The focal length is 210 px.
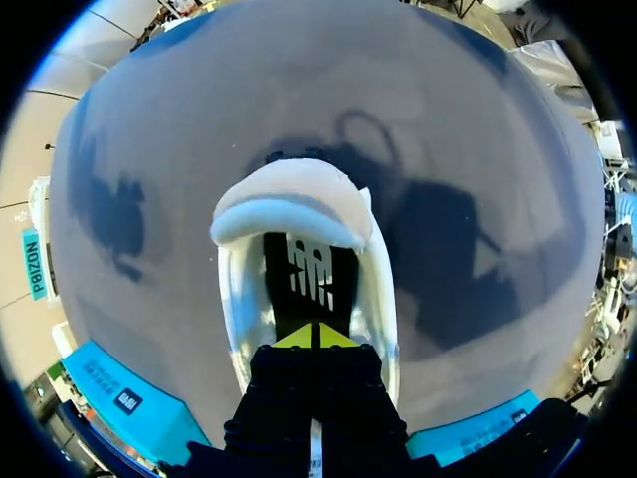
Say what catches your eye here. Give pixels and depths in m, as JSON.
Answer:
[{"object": "black insole", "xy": [306, 274], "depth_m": 0.128}]

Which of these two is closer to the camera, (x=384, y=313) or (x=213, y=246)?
(x=384, y=313)

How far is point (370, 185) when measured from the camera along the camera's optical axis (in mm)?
162

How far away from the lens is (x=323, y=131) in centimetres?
15.6

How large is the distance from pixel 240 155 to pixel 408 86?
6.67 inches

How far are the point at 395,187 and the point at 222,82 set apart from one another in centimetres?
20.0

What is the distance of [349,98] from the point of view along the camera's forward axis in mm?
149

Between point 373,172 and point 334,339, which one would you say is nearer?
point 334,339

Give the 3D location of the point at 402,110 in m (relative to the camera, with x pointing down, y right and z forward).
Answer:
(-0.118, 0.076, 0.147)

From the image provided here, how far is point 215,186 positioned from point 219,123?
6.2 centimetres

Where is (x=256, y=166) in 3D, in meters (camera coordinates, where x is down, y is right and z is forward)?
(-0.065, -0.051, 0.165)

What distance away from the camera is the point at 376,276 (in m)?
0.084

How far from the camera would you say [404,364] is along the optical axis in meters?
0.190

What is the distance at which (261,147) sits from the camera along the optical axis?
16.2 centimetres

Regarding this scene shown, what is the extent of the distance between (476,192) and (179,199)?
289mm

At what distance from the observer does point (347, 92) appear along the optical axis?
14.8cm

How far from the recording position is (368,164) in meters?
0.159

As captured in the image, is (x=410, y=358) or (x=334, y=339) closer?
(x=334, y=339)
